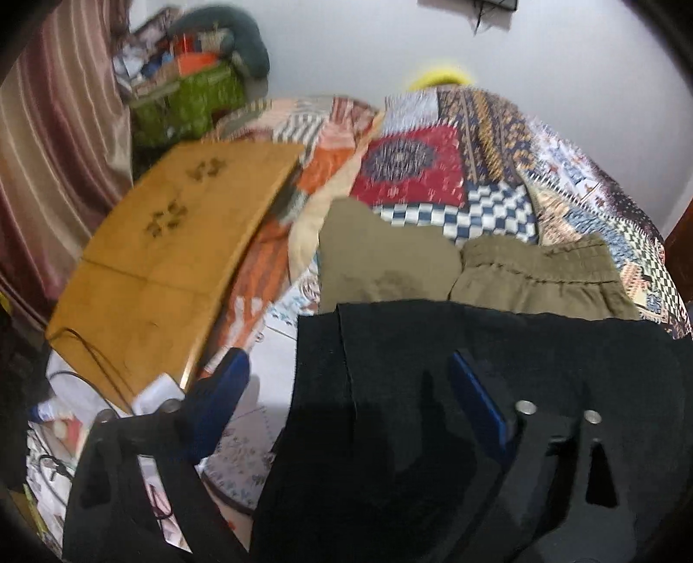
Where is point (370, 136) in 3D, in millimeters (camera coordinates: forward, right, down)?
(472, 47, -284)

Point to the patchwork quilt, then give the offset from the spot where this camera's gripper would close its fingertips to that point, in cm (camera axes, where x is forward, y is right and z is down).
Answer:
(476,164), offset (18.2, 18.0, -19.4)

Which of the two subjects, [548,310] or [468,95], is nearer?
[548,310]

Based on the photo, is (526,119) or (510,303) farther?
(526,119)

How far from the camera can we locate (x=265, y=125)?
1.841 ft

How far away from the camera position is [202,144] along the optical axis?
470 mm

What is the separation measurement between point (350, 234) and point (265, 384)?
0.115 meters

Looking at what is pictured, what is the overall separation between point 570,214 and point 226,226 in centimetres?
44.5

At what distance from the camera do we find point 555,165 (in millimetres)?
324

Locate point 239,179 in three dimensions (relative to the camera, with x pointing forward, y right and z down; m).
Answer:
(0.387, -0.176, -0.164)

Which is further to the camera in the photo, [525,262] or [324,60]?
[324,60]

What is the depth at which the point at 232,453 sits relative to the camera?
0.384 feet

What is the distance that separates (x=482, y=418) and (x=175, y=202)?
18.09 inches

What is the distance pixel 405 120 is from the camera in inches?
16.67

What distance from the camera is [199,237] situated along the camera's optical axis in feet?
1.020

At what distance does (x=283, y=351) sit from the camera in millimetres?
155

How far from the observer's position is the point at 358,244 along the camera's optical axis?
0.184 meters

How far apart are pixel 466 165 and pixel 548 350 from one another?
27.9cm

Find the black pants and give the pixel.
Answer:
(498, 367)
